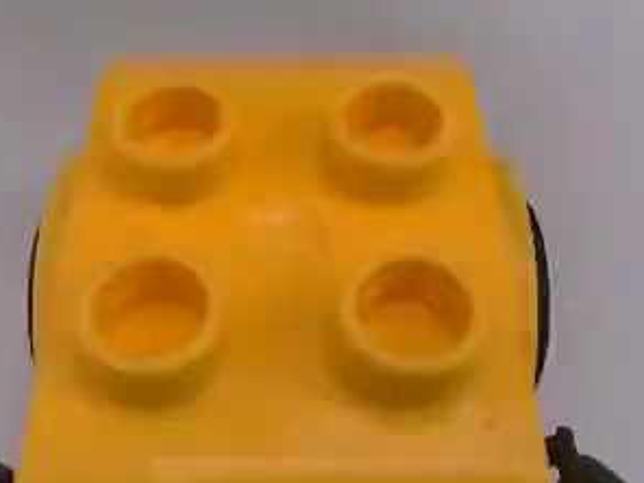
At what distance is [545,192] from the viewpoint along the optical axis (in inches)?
5.60

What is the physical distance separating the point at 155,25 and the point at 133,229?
0.361ft

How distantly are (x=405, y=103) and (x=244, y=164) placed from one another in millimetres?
13

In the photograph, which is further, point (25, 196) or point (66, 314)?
point (25, 196)

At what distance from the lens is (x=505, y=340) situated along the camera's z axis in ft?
0.192

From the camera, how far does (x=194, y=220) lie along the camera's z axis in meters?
0.061

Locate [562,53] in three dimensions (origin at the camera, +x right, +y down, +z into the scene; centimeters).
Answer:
(4.6, -3.6, 16.3)

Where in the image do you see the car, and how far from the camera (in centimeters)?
[277,390], 5.5 centimeters

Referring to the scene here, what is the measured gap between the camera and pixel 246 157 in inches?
2.51

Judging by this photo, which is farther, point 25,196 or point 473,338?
point 25,196

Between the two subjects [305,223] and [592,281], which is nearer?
[305,223]

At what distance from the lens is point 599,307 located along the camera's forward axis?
13.0 cm

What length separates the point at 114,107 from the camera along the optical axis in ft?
0.209

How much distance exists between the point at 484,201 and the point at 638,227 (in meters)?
0.086

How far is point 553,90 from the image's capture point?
0.157 metres

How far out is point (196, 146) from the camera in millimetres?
65

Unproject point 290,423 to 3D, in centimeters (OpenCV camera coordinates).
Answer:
(-0.2, 1.1, 5.4)
